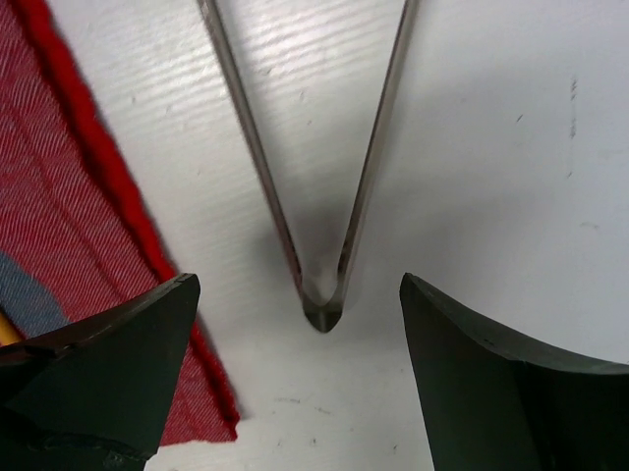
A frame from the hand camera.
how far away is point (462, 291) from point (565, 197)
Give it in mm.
roughly 66 millimeters
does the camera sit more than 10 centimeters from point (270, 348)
yes
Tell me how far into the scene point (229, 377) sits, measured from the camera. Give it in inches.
8.8 inches, roughly.
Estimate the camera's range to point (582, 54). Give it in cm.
Its depth is about 15.7 centimeters.
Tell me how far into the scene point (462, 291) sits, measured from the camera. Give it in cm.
It's roughly 19.9 centimeters from the lens.
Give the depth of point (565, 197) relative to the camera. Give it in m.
Its depth is about 0.180 meters.
